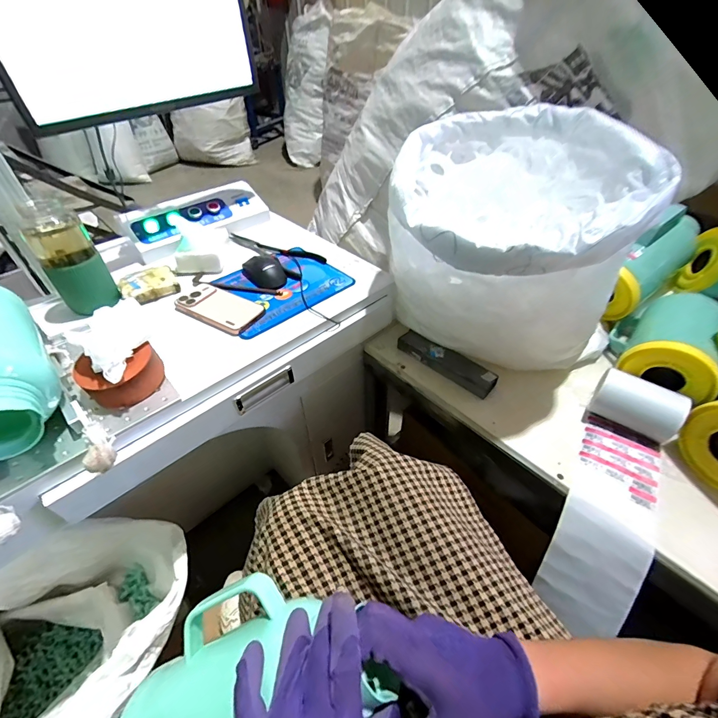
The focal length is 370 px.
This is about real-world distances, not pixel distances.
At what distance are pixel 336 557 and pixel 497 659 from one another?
0.686 ft

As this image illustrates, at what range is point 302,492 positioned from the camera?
517 mm

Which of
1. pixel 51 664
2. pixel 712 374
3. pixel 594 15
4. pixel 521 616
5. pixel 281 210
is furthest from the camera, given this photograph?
pixel 281 210

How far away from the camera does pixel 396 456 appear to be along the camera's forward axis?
1.741ft

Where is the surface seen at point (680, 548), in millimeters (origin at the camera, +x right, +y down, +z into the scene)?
(417, 246, 476)

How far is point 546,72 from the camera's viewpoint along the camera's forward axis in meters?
0.707

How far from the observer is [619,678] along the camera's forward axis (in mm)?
327

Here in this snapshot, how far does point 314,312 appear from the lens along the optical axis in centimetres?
64.4

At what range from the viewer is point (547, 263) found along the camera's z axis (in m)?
0.433

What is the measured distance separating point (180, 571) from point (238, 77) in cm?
96.1

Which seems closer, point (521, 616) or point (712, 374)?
point (521, 616)

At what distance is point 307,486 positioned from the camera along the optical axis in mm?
526

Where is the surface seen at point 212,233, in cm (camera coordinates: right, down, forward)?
(-32.2, -27.6, 80.7)

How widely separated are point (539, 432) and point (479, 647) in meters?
0.370

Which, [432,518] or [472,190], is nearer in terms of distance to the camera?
[432,518]

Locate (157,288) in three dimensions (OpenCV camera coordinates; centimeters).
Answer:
(-36.5, -12.8, 66.6)

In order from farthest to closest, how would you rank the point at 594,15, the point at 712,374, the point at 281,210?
the point at 281,210 → the point at 594,15 → the point at 712,374

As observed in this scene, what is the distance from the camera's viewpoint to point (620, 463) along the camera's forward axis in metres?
0.558

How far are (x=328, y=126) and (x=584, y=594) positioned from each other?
2353 millimetres

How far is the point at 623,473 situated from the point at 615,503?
0.174 feet

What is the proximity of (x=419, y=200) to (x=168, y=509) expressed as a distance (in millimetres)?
931

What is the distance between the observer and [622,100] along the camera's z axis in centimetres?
81.4

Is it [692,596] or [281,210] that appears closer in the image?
[692,596]
